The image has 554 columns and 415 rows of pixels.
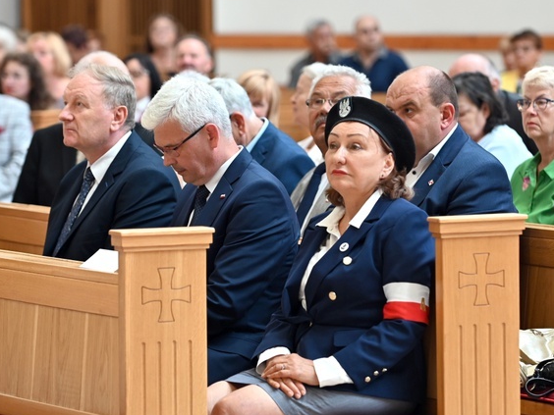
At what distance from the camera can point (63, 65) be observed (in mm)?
17430

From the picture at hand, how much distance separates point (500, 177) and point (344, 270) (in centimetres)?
112

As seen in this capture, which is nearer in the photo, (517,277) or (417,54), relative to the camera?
(517,277)

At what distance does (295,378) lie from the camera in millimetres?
6260

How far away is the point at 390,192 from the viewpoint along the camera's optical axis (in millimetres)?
6505

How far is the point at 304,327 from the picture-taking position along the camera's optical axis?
6.62 meters

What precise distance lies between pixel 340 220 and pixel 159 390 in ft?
3.49

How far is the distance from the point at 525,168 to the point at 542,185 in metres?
0.33

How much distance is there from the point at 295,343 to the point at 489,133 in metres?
3.73

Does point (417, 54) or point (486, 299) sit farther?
point (417, 54)

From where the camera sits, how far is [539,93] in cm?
883

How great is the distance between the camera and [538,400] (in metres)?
6.74

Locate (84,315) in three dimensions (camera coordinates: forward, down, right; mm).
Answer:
(6170, 286, -508)

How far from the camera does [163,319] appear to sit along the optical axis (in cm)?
587

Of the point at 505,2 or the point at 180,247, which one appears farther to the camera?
the point at 505,2

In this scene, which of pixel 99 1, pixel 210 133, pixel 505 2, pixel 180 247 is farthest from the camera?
pixel 99 1

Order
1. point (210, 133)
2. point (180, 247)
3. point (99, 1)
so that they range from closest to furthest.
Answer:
point (180, 247) < point (210, 133) < point (99, 1)

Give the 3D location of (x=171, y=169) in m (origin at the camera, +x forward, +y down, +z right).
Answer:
(8.59, -0.14, -0.39)

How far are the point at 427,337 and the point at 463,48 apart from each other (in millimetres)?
16397

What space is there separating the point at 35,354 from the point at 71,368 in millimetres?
185

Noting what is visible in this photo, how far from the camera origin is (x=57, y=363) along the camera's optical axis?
20.9 feet

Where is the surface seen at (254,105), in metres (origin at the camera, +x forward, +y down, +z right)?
(11.70, -0.51, -0.11)

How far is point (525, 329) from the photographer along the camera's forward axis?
7.45 meters
